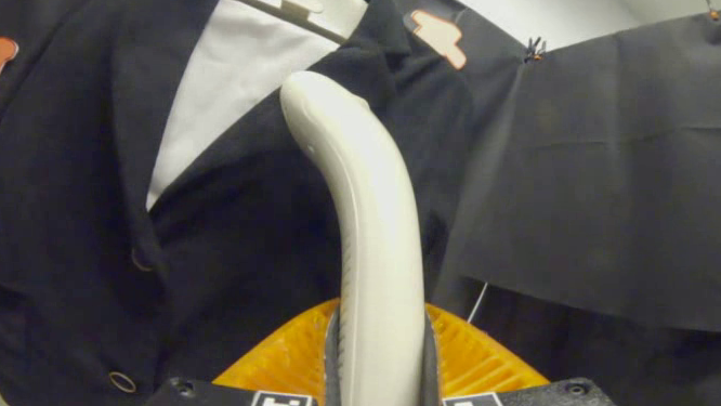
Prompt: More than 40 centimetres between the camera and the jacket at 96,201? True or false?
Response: false

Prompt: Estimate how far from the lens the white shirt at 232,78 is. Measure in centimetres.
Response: 21.8 centimetres

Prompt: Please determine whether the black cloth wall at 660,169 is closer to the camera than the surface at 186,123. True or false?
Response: false

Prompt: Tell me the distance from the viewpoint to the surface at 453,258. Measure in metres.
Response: 0.811 metres

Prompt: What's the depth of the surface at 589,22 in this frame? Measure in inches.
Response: 40.1 inches

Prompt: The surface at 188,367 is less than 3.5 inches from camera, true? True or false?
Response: false

